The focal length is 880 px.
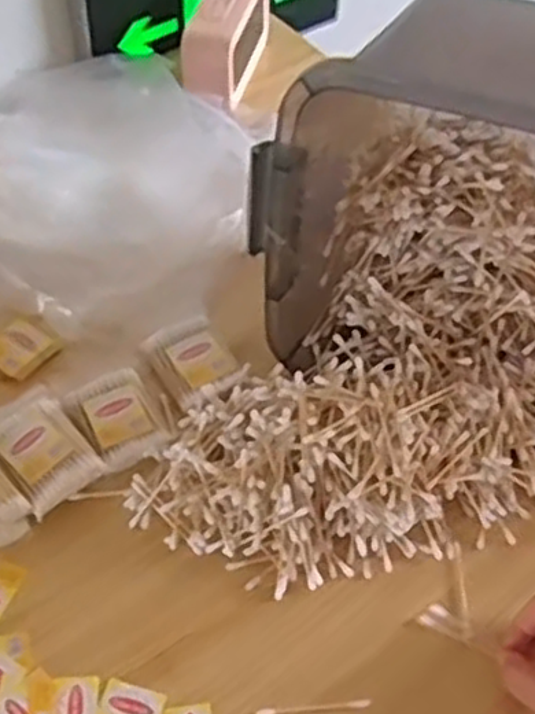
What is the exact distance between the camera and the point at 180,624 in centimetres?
55.9

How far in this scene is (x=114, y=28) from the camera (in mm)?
907

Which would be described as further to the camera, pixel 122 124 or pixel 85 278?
pixel 122 124

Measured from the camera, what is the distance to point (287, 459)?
59.1cm

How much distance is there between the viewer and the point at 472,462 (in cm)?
60.7

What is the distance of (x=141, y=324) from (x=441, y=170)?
25.3 centimetres

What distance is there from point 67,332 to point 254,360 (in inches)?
5.75

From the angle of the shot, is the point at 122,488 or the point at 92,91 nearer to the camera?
the point at 122,488

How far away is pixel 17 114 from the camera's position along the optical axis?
0.821m

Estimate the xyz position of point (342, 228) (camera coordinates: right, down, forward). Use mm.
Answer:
(57, -96, 688)

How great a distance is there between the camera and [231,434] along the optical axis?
59.9 cm

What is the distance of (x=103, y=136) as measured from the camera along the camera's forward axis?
0.826 meters

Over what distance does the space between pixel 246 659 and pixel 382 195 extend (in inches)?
13.87

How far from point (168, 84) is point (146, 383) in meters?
0.320

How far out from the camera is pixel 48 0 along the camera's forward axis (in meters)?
0.864

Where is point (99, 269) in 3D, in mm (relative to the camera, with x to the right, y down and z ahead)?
(-133, -67, 709)

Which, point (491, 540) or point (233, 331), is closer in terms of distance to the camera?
point (491, 540)

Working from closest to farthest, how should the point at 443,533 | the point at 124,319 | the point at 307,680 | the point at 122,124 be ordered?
the point at 307,680 < the point at 443,533 < the point at 124,319 < the point at 122,124

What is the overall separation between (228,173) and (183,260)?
100 millimetres

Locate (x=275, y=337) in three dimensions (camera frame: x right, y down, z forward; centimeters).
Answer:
(0.6, -1.4, 68.1)

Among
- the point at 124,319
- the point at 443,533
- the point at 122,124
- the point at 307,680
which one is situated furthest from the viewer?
the point at 122,124

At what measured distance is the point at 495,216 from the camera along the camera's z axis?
0.661 m

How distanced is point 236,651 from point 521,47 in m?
0.423
